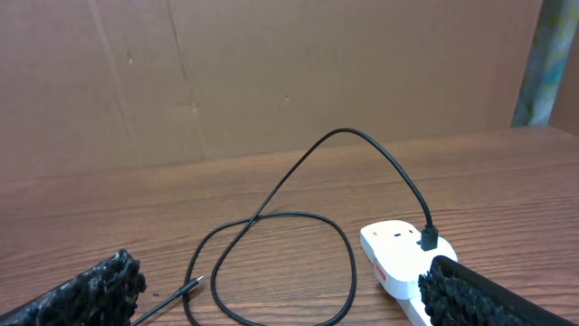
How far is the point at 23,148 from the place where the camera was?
63.2 centimetres

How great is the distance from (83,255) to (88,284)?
411 mm

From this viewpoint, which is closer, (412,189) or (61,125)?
(412,189)

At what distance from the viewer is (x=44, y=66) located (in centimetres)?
56.5

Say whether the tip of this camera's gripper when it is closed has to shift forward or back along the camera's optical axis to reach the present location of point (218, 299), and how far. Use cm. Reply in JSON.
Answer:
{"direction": "forward", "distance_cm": 21.1}

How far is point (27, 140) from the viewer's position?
62.5 cm

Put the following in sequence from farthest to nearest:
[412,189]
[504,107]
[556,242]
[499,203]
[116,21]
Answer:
[504,107], [116,21], [499,203], [556,242], [412,189]

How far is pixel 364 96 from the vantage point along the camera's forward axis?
0.596m

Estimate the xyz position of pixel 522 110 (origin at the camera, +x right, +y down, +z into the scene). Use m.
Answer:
(0.496, -0.109, 0.611)

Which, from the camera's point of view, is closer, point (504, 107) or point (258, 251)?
point (258, 251)

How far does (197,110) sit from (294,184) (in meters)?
0.262

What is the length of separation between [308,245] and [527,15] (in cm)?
58.5

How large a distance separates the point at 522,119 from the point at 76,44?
912mm

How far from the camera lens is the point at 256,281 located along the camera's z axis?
327mm

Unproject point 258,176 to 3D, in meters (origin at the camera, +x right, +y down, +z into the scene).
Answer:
(-0.053, 0.027, 0.551)

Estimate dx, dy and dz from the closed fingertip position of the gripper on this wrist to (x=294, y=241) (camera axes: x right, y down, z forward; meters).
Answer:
(0.010, 0.068, 0.284)

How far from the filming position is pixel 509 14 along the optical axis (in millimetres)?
535

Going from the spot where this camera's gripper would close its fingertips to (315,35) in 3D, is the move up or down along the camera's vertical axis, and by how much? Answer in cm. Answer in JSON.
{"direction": "up", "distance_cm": 27.1}

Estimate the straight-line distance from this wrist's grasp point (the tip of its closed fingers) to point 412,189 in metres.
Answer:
0.190

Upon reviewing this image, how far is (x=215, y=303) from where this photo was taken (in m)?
0.306

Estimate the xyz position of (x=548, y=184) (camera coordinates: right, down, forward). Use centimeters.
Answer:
(38.5, 3.3, 42.8)

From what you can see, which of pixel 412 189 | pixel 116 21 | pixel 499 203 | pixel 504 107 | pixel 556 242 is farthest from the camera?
pixel 504 107

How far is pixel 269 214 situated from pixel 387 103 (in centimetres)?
34.8

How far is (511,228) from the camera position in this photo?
0.354 m

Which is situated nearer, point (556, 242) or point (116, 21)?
point (556, 242)

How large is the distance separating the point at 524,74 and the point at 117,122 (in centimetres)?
83.6

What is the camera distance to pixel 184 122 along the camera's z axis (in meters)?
0.614
